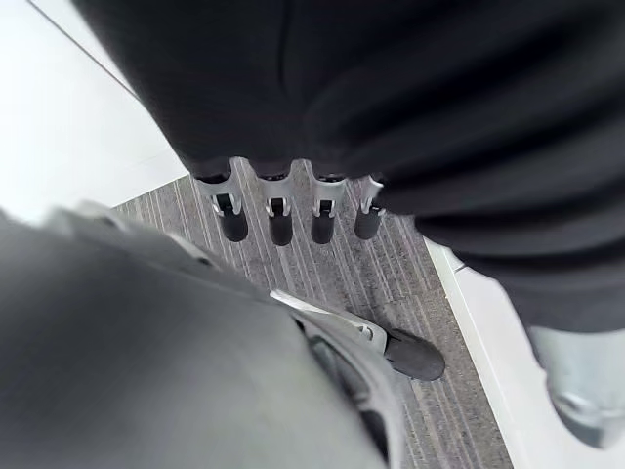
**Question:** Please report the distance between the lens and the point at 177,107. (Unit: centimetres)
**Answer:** 7.2

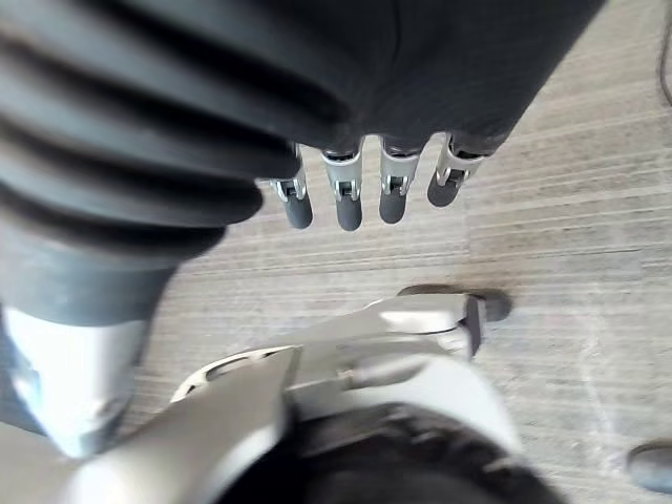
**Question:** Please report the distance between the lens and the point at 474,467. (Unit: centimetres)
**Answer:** 6.5

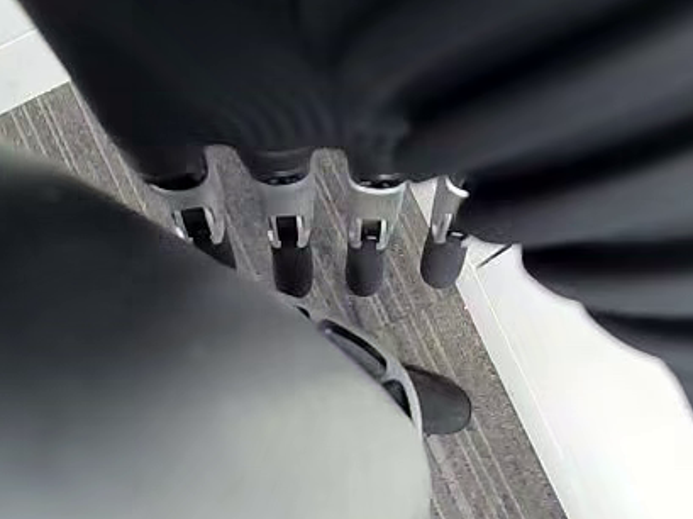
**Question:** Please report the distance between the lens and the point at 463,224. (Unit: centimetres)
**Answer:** 8.0

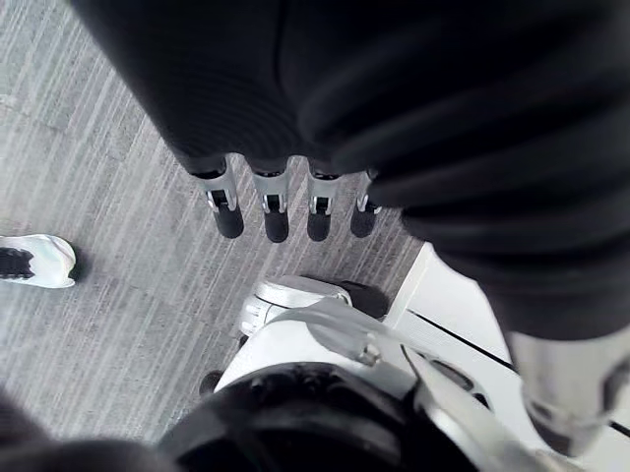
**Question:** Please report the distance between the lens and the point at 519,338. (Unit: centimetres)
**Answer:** 6.7

